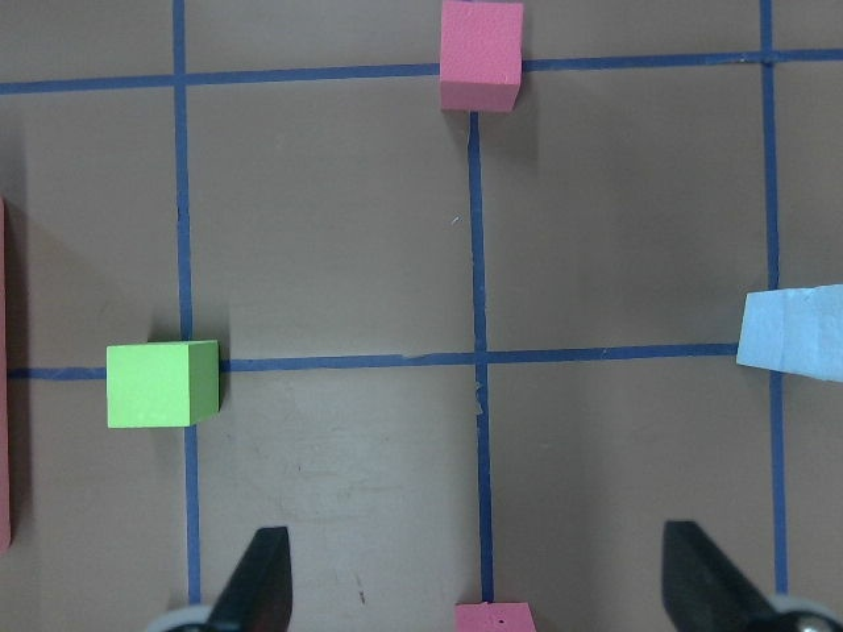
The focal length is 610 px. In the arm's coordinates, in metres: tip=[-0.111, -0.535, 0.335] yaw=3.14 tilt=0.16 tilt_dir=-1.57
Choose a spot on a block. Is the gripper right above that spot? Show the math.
Block: at (481, 32)
Going straight down, the gripper lands at: (445, 409)
Offset right in the picture ≈ 0.031 m
Offset up in the picture ≈ 0.279 m
Picture right, in the arm's axes = (cos(yaw), sin(yaw)) = (cos(3.14), sin(3.14)) = (-1.000, 0.002)
Picture up, in the arm's axes = (-sin(yaw), cos(yaw)) = (-0.002, -1.000)
Move = offset right * picture right + offset up * picture up = 0.031 * (-1.000, 0.002) + 0.279 * (-0.002, -1.000) = (-0.032, -0.279) m
Goal = tip + move = (-0.111, -0.535) + (-0.032, -0.279) = (-0.143, -0.814) m
Distance to move = sqrt((-0.032)^2 + (-0.279)^2) = 0.281 m
Lined up (within 0.02 m)? 0.281 >= 0.02, so no
